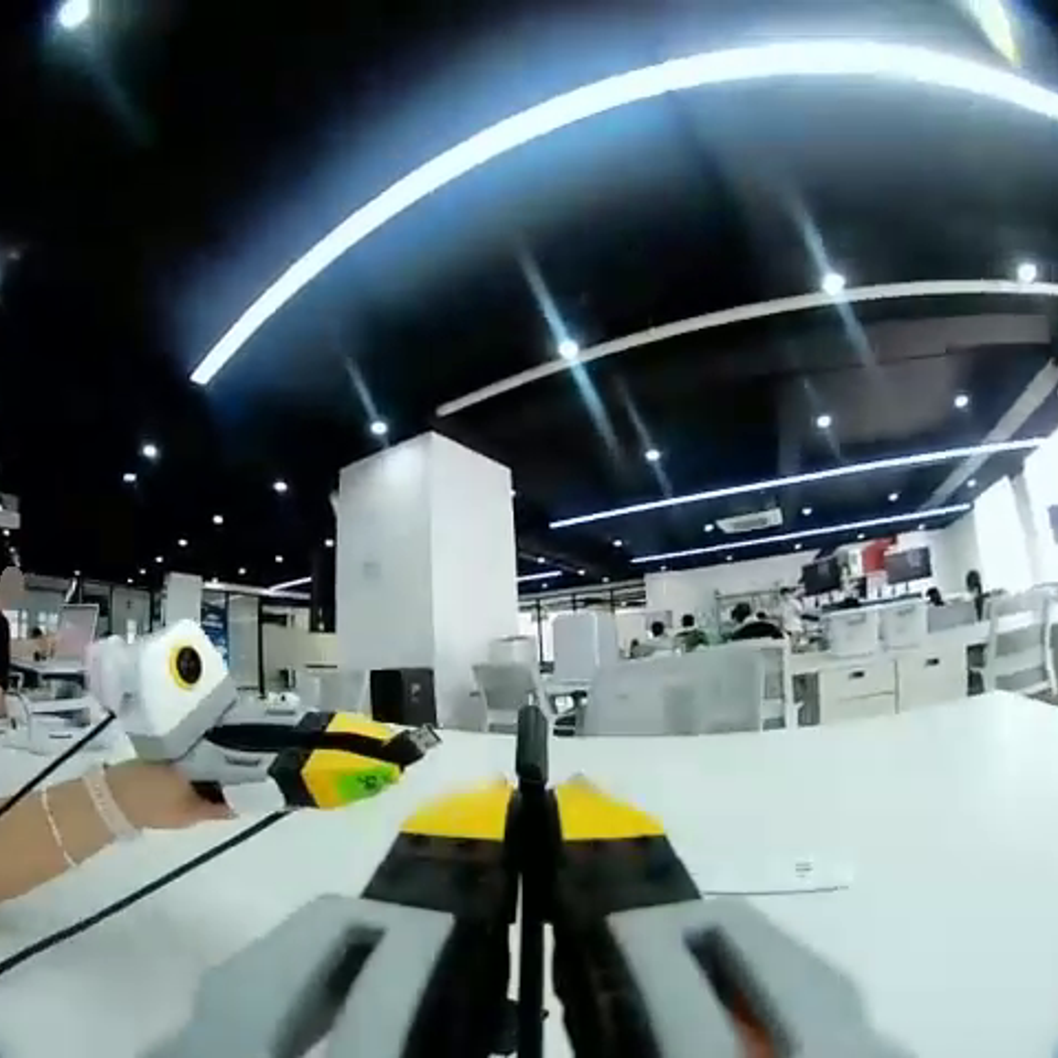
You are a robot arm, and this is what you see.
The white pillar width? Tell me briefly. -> For the white pillar, the width is 4.8ft.
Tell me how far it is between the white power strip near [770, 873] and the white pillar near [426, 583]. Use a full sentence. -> The real-world distance between the white power strip and the white pillar is approximately 9.4ft.
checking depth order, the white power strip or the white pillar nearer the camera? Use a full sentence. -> For the white power strip versus the white pillar, closer to the camera is the white power strip.
